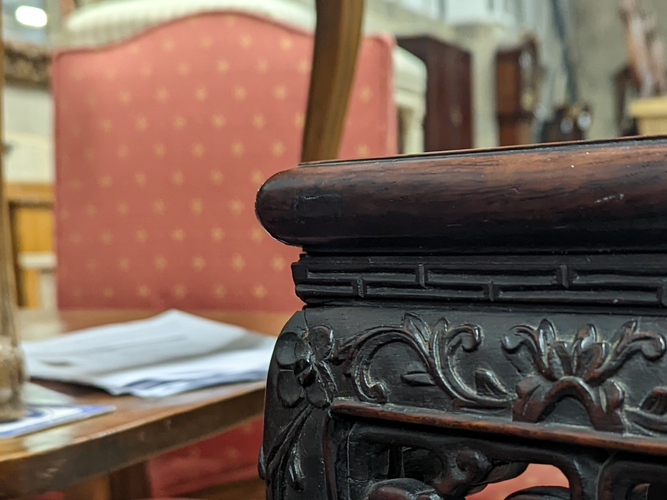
<question>What depth does the camera see the pink upholstered back @ (193, 180) at?</question>
<answer>Roughly 1223 mm</answer>
<question>How far do you reckon the carved scrolling leaf motif @ (604, 380) is from the surface at (343, 202)?</question>
<answer>Roughly 115 mm</answer>
<question>Where along the depth axis is the surface at (343, 202), counting from the camera?</question>
<answer>Roughly 434 mm</answer>
